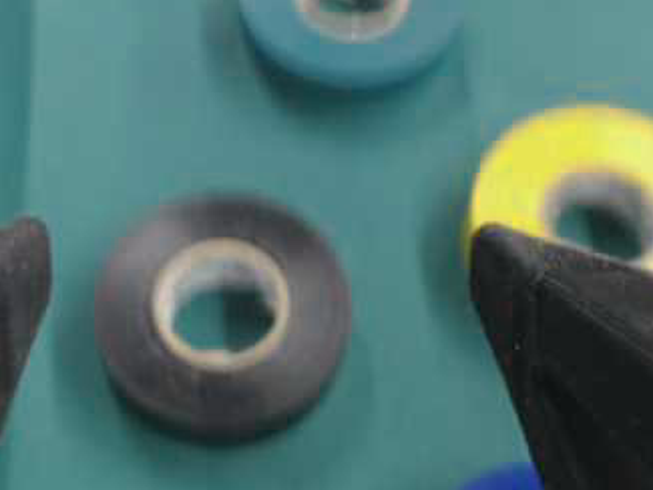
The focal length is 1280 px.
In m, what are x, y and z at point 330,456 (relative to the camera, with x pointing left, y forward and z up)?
(-0.001, 0.347, -0.057)

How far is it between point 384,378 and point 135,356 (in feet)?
0.231

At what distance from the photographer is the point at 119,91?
0.398m

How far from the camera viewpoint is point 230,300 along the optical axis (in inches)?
14.42

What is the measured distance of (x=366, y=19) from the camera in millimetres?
406

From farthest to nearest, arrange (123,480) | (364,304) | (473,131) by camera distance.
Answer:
1. (473,131)
2. (364,304)
3. (123,480)

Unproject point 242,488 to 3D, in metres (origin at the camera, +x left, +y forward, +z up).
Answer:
(0.022, 0.340, -0.065)

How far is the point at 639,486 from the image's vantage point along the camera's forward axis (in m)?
0.133

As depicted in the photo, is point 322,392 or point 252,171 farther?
point 252,171

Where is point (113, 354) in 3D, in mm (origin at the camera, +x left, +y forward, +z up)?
(56, 335, -29)

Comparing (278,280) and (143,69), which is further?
(143,69)

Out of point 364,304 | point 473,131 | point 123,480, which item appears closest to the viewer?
point 123,480

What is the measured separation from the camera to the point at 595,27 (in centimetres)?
42.4

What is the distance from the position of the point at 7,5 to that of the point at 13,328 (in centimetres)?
28.5

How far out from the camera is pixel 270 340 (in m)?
0.342

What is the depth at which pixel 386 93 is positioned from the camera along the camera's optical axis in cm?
40.4

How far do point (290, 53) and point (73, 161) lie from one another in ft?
0.242

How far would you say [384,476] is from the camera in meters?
0.345

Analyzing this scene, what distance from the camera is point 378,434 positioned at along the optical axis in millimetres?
351

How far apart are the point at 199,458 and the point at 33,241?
195mm

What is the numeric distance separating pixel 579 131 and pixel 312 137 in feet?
0.262

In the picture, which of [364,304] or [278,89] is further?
[278,89]
